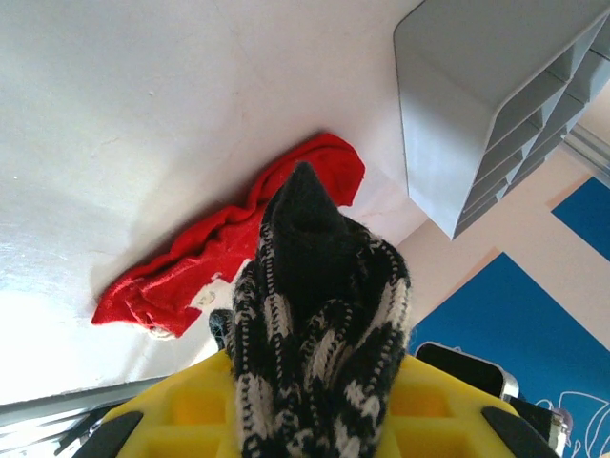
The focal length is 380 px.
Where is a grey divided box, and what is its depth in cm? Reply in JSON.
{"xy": [500, 75], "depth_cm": 18.8}
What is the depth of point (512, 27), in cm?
19.3
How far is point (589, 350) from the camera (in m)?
0.620
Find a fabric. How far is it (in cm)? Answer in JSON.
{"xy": [316, 334], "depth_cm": 7.2}
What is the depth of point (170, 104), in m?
0.162
